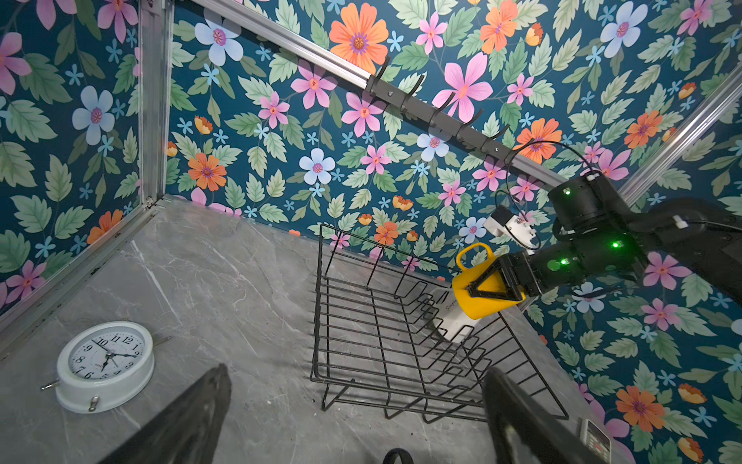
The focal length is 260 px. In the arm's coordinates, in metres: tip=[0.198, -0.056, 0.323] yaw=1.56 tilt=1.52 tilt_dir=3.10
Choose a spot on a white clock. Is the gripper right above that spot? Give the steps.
White clock: pixel (105, 365)
Where the gripper would land: below the image
Offset right in the image: about -0.188 m
Offset up in the image: about 0.135 m
Image right, in the arm's axes = (cos(yaw), sin(yaw)) = (cos(1.56), sin(1.56)) = (0.011, 1.000)
Image up, in the arm's axes = (-sin(yaw), cos(yaw)) = (-1.000, 0.011)
Move = offset right * image right + offset up * image up = -0.188 * (0.011, 1.000) + 0.135 * (-1.000, 0.011) = (-0.137, -0.187) m
New position = tip + move = (0.198, -0.056) + (-0.137, -0.187) = (0.061, -0.243) m
Length of the move = sqrt((-0.137)^2 + (-0.187)^2) = 0.232 m
Lined up (within 0.02 m)? 0.232 >= 0.02, so no
